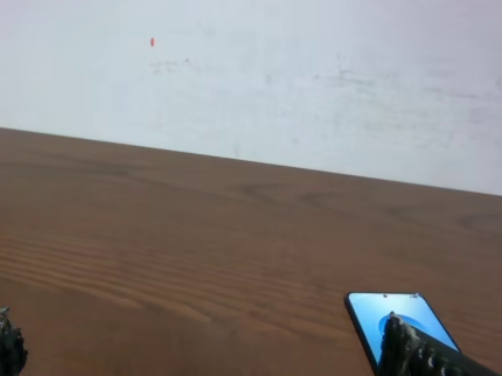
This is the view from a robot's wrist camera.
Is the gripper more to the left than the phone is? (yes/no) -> yes
